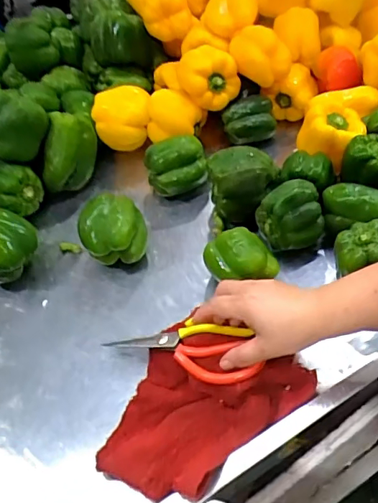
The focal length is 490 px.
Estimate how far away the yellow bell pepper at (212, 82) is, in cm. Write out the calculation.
Endpoints: (208, 45), (208, 111)
Actual size ≈ 10.3 cm
Size in the image = 111 − 45 = 66 px
Depth = focal length × actual size / size in the image = 490 × 10.3 / 66 = 76.5 cm
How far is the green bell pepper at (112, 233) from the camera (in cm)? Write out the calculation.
Endpoints: (109, 192), (109, 266)
Actual size ≈ 9.8 cm
Size in the image = 266 − 192 = 74 px
Depth = focal length × actual size / size in the image = 490 × 9.8 / 74 = 64.9 cm
